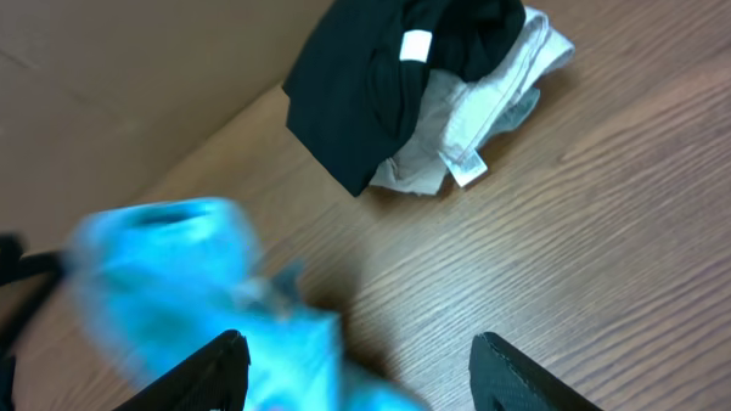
How far away does pixel 217,145 sit from the point where this was shot? Give it in centimetres. Round it. Tell me briefly.
Answer: About 65 centimeters.
So how far away from us is pixel 504,371 in this picture? Give it in centimetres. Round it. Answer in a sentence.
Answer: Pixel 504,371 sits about 7 centimeters away.
If I drew a straight line from pixel 217,145 to pixel 206,196, how long would it be? Give it in centimetres. Round it. Tell me briefly.
Answer: Estimated: 9 centimeters.
Could you figure out which of pixel 614,50 and pixel 363,80 is farther away? Answer in a sentence.
Answer: That's pixel 614,50.
What distance is pixel 355,223 from the camera at? Give it in centimetres. Round it. Tell me briefly.
Answer: 51 centimeters, roughly.
Distance between pixel 437,338 and pixel 355,223 please
Give it in centimetres. Round it. Answer in a sentence.
Answer: It's about 17 centimeters.
Which is the far one, pixel 437,338 or pixel 206,196? Answer in a sentence.
Answer: Pixel 206,196 is further away.
